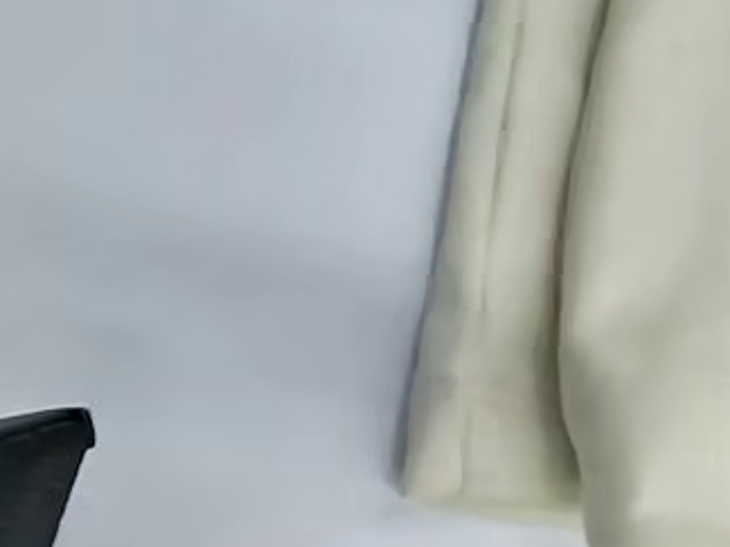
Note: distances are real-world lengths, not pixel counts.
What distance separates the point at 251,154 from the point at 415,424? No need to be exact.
0.07 m.
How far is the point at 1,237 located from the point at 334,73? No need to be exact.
0.07 m.
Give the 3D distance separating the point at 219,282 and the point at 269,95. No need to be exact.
0.04 m.
